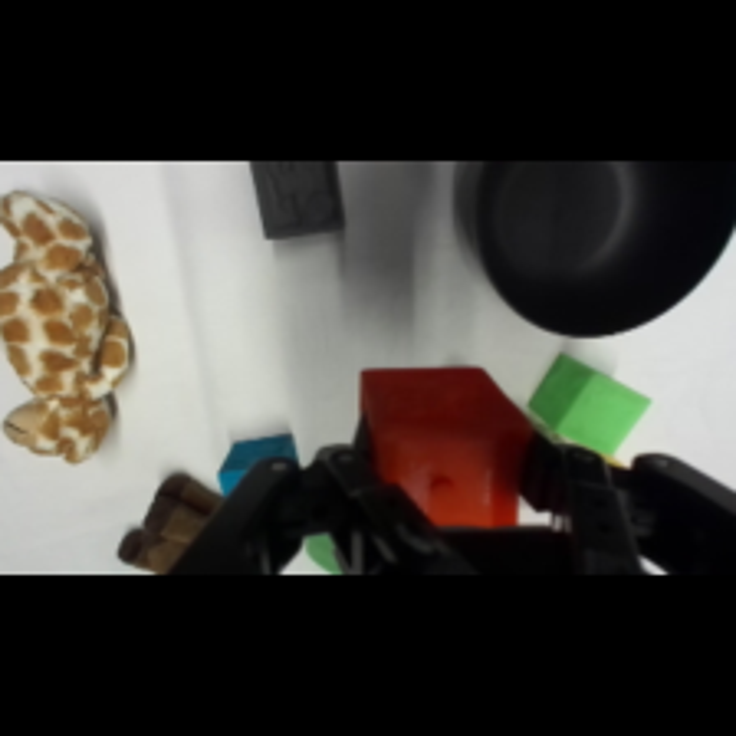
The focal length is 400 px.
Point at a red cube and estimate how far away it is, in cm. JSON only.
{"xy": [445, 445], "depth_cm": 12.6}
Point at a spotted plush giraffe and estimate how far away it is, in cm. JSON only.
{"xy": [57, 320], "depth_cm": 26.3}
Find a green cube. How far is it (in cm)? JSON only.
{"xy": [589, 402], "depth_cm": 31.0}
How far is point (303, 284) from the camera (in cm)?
32.2
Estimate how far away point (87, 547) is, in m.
0.39
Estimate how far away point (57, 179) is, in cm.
29.1
